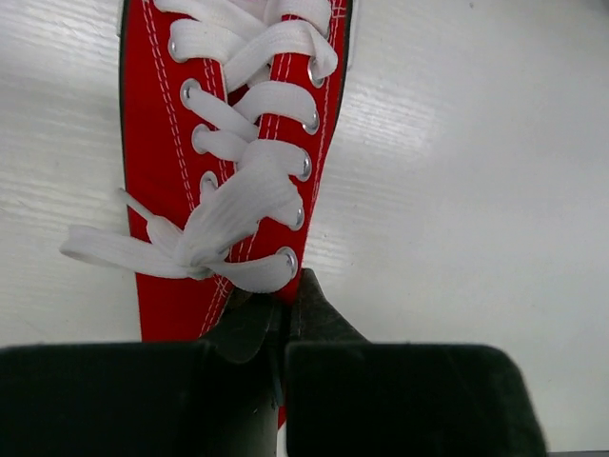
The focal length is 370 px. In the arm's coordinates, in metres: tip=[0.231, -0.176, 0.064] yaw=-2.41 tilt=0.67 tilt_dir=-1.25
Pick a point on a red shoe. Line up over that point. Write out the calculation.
Red shoe: at (231, 85)
Spot straight below the gripper: (266, 237)
Offset right in the image ≈ -0.019 m
Offset up in the image ≈ 0.071 m
Image right, in the arm's axes = (cos(yaw), sin(yaw)) = (cos(-2.41), sin(-2.41)) = (-0.744, -0.668)
Image up, in the arm's axes = (-sin(yaw), cos(yaw)) = (0.668, -0.744)
Move = offset right × image right + offset up × image up = -0.019 × (-0.744, -0.668) + 0.071 × (0.668, -0.744) = (0.062, -0.040) m
Goal = tip + move = (0.231, -0.176) + (0.062, -0.040) = (0.293, -0.216) m
Length of the move = √(0.062² + (-0.040)²) = 0.074 m
Already lined up (within 0.02 m)? 0.074 ≥ 0.02, so no
